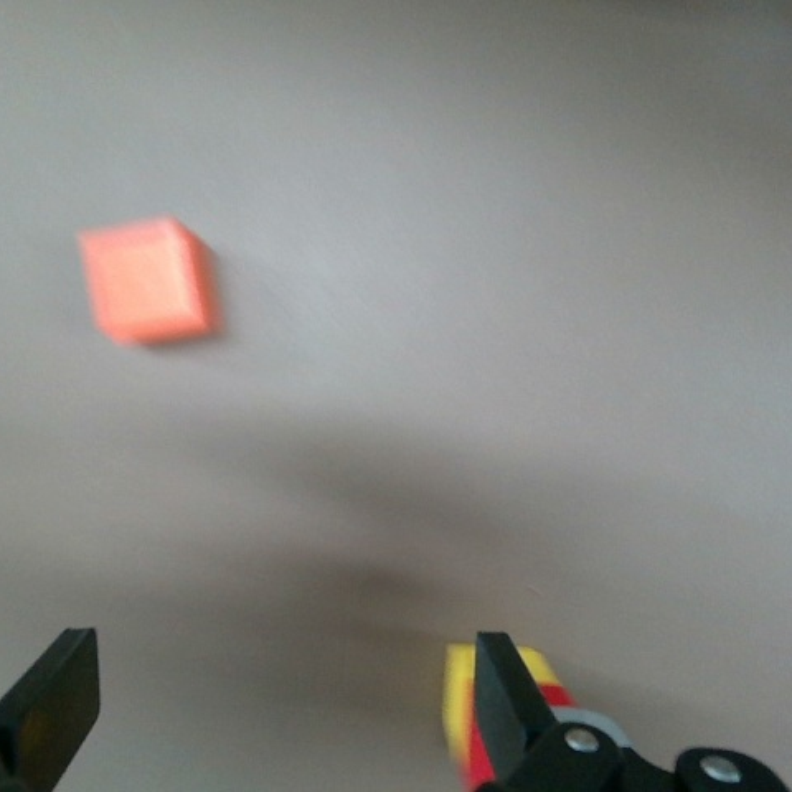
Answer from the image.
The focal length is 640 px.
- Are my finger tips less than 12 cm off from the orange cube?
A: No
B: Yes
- A: No
